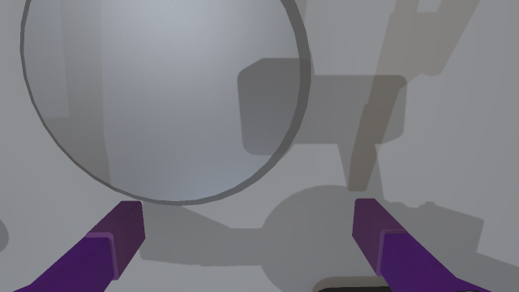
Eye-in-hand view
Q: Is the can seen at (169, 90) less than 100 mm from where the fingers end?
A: yes
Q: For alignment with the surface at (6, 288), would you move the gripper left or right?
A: left
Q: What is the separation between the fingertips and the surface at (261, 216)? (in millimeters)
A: 18
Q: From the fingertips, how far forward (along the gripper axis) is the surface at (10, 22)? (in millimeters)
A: 9
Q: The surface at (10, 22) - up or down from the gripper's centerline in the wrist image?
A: up
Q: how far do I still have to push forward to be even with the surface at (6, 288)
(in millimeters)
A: 17
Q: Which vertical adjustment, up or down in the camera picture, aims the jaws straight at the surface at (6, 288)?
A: down
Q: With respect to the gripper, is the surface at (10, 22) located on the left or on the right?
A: left
